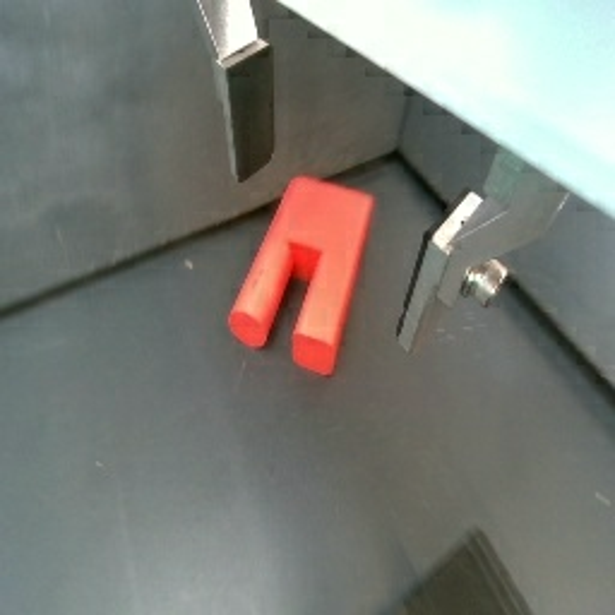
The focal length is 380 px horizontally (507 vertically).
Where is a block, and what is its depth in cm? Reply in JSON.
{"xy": [318, 236], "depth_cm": 23.8}
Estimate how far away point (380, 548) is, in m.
0.172
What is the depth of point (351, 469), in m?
0.190
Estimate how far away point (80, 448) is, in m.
0.194
